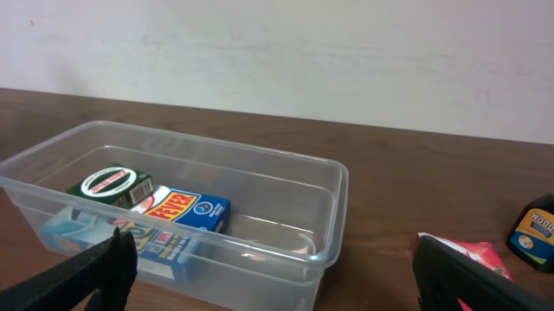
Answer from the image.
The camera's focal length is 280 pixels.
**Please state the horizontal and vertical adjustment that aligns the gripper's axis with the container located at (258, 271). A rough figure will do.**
Left: 0.01 m, down: 0.09 m.

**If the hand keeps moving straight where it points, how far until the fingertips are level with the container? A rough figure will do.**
About 0.08 m.

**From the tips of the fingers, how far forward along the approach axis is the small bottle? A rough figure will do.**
About 0.16 m.

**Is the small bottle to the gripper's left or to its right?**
Right.

